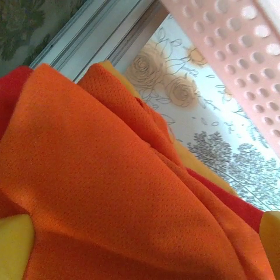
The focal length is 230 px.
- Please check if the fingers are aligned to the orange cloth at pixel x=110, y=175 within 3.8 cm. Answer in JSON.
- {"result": true}
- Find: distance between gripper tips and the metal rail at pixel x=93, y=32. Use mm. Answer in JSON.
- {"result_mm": 183}
